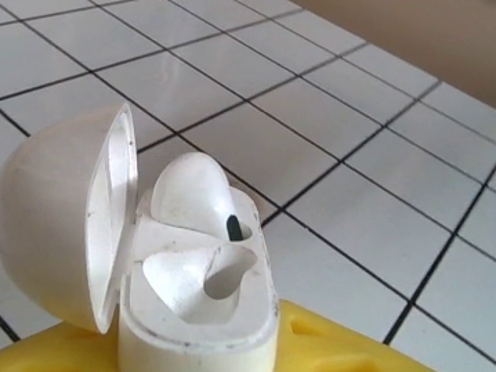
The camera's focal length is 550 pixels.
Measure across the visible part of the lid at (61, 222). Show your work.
True span ~ 2.6 cm
Edges: (50, 312), (74, 120)
Span in pixels = sqrt((74 - 50)**2 + (312 - 120)**2) = 193 px
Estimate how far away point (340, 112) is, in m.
0.526
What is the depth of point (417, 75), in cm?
65.5
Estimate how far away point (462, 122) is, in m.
0.579
